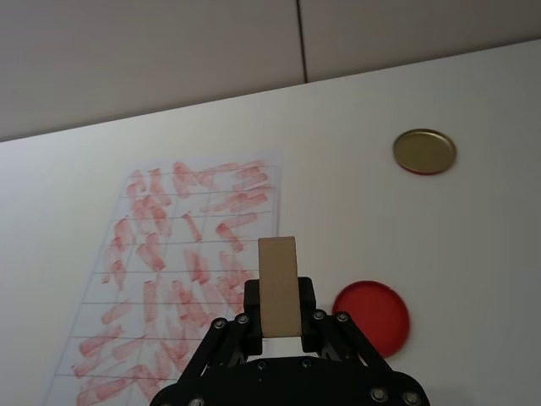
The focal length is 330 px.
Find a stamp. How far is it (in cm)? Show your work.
Pixel: (279, 287)
Endpoints: (275, 237), (282, 336)
Size in the image = √((282 − 275)² + (336 − 237)²) = 99 px
True size ≈ 4.7 cm
Depth = focal length × true size ÷ size in the image = 330 × 4.7 ÷ 99 = 15.7 cm
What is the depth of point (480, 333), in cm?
26.4
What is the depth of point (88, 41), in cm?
42.0
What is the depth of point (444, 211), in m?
0.330
